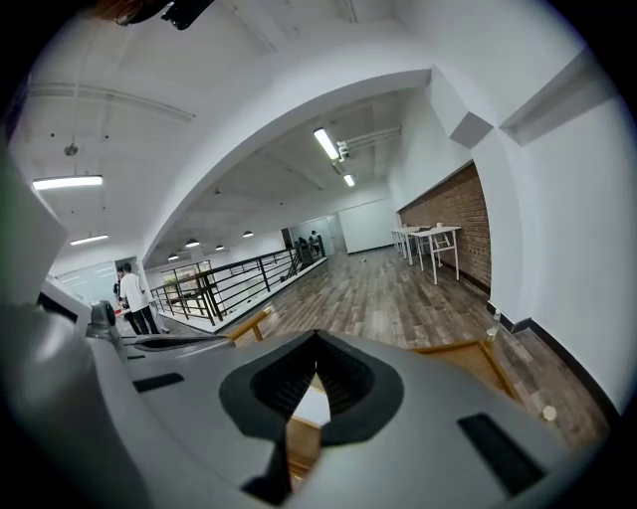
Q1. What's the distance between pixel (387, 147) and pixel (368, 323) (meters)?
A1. 4.23 meters

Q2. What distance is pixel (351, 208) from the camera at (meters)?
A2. 5.17 meters

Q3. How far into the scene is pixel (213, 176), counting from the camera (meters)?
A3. 1.53 meters

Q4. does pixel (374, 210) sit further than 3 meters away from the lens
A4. yes

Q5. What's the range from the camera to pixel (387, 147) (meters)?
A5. 3.22 meters

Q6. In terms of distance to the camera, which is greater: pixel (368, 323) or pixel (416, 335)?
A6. pixel (368, 323)

